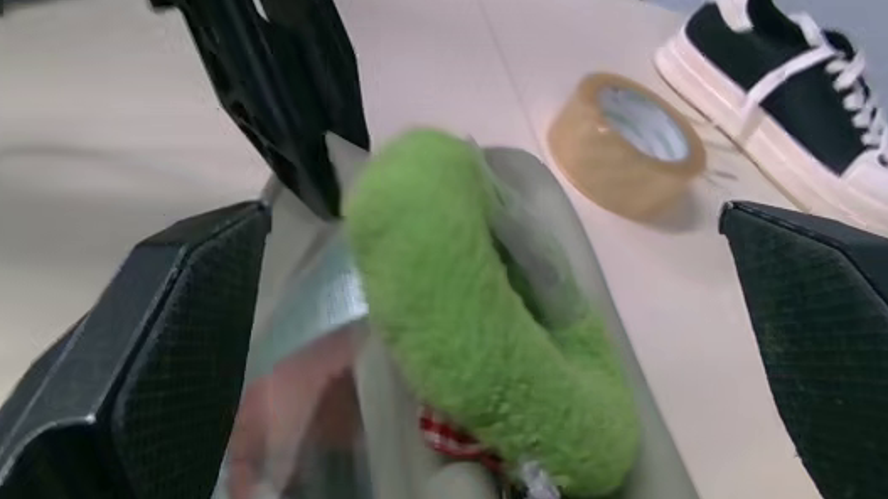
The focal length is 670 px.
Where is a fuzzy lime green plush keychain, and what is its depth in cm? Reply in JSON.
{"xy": [476, 307], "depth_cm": 9.2}
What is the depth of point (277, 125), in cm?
15.7
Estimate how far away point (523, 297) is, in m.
0.105
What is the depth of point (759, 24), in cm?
55.9
